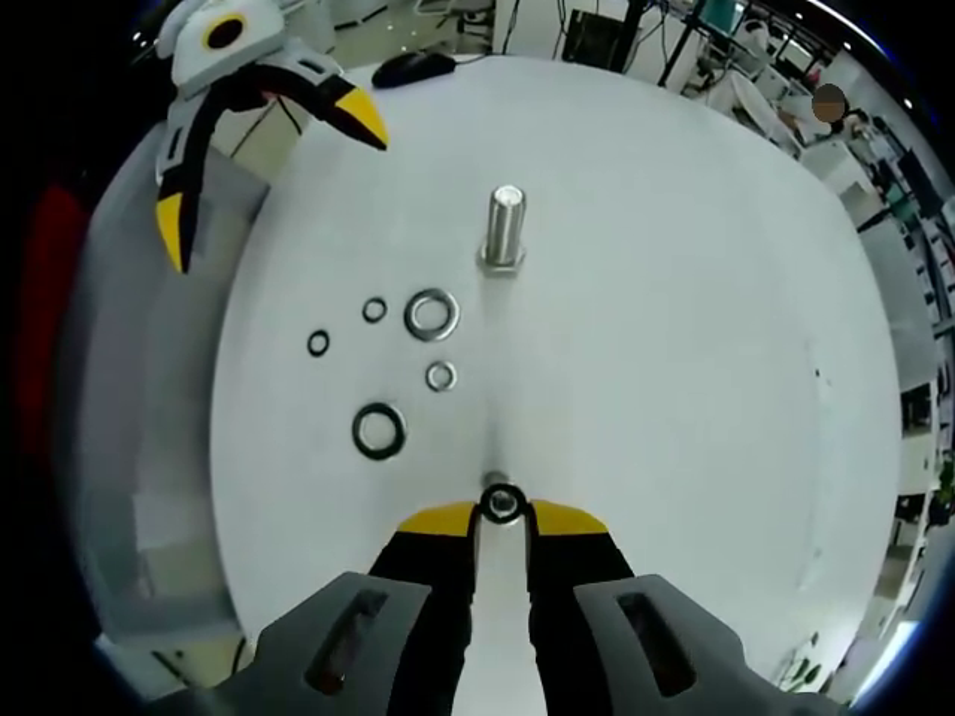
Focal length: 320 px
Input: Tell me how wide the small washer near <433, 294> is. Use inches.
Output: Looks like 1.4 inches.
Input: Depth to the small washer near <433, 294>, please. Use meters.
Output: I'd say 0.205 meters.
